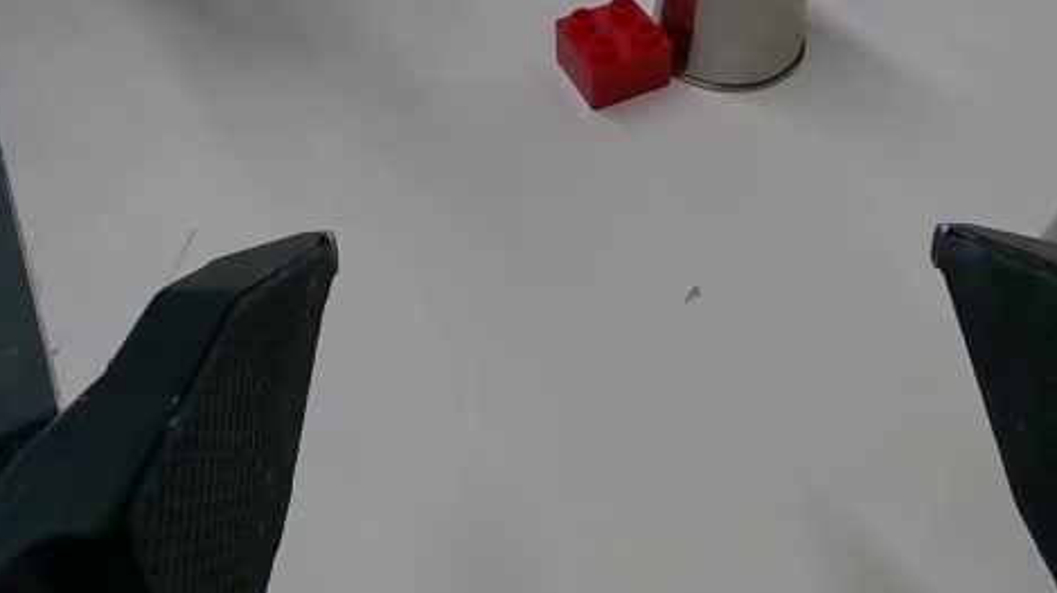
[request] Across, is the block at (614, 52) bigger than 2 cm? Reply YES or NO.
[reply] YES
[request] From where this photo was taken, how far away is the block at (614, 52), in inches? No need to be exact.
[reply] 12
